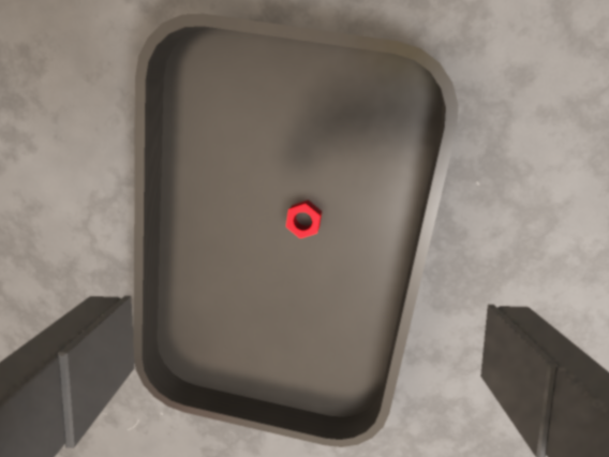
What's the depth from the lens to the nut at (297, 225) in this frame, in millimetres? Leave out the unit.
254
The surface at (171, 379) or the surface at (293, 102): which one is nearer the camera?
surface at (293, 102)
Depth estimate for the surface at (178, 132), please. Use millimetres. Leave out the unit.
254
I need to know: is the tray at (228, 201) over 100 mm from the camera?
yes
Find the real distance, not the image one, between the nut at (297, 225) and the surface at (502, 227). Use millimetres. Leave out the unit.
102
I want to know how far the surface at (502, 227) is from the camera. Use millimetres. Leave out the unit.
243
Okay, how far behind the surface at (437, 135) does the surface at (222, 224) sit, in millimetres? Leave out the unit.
36
